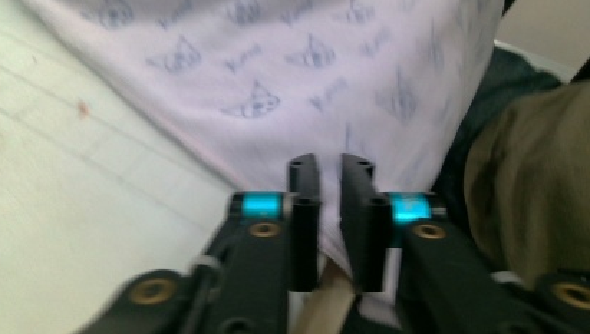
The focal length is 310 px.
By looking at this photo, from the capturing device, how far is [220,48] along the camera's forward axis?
0.567 ft

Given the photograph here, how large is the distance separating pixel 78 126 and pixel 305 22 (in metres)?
0.136

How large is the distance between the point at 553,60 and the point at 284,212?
1.482 m

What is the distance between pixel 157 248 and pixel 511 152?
25.5cm

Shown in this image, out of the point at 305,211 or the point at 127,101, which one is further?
the point at 127,101

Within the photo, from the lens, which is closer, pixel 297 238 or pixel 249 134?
pixel 297 238

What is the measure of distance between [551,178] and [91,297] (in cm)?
25.8

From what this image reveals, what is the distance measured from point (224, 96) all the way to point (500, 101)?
0.289 meters

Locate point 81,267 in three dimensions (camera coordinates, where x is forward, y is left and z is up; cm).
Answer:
(11.8, 8.2, -3.8)

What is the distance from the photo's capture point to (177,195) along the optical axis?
0.448 feet

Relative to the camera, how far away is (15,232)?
0.412 ft

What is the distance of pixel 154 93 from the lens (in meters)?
0.161

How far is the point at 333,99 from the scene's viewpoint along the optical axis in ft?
0.504

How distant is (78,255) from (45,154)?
5.9cm

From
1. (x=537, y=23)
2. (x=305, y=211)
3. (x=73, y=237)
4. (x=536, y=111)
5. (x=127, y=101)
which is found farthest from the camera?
(x=537, y=23)

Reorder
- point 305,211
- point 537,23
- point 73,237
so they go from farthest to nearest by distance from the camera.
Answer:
point 537,23
point 73,237
point 305,211

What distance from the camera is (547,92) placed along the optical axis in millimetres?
291

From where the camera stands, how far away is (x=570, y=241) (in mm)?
179

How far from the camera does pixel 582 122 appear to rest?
213 millimetres

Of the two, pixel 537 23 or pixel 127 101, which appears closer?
pixel 127 101

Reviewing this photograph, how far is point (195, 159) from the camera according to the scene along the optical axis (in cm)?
14.6

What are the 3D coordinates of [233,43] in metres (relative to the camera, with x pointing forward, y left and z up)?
(0.175, 0.035, 0.070)

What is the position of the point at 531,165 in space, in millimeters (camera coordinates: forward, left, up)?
(216, -166, 1)
